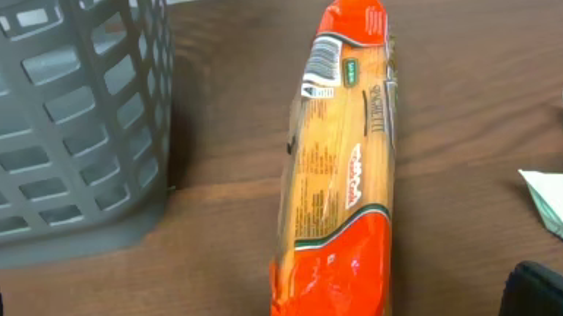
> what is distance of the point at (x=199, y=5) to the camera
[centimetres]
56.5 cm from the camera.
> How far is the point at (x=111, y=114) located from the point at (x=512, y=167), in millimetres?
The distance is about 248 mm.
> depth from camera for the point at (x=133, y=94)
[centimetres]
23.7 cm.
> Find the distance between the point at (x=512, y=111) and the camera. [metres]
Close to 0.352 m.
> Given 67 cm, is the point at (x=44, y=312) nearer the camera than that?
yes
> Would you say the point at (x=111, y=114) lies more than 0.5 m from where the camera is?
no
